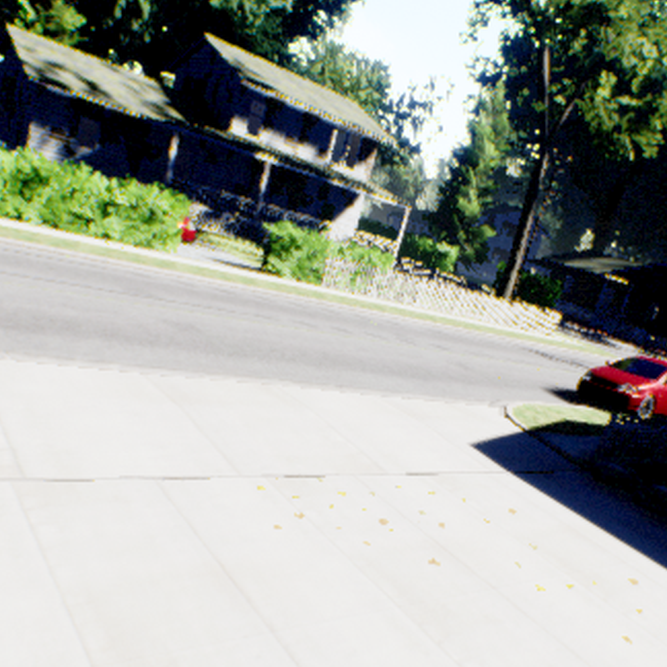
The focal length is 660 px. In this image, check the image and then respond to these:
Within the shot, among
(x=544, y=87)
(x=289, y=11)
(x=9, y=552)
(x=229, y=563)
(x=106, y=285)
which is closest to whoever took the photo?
(x=9, y=552)

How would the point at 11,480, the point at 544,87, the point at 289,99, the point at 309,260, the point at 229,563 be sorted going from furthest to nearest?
the point at 289,99, the point at 544,87, the point at 309,260, the point at 11,480, the point at 229,563

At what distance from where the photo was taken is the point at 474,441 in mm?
10856

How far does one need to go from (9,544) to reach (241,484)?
2.49 m

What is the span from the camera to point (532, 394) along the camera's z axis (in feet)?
55.9

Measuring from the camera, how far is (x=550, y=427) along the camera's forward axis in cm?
1329

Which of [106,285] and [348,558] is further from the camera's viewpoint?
[106,285]

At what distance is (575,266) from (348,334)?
53.6m

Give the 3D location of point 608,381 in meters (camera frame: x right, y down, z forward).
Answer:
(7.43, 1.35, 17.09)

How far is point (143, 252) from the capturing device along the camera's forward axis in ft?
70.4

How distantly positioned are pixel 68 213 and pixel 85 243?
1901mm

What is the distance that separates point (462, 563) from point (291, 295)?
15.7m

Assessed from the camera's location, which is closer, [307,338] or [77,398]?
[77,398]

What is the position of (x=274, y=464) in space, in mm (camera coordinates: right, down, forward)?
(-670, 1592, 7764)

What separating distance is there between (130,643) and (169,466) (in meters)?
2.91

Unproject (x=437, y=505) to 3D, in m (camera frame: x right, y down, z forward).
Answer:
(1.30, 2.14, 7.79)

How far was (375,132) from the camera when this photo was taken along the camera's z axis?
1792 inches

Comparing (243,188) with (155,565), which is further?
(243,188)

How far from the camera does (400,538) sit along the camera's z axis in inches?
262

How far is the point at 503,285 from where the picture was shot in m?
33.8

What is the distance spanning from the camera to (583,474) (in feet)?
35.5

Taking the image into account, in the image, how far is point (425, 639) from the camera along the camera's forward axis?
4.95 meters

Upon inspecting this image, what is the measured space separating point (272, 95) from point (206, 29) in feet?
80.1
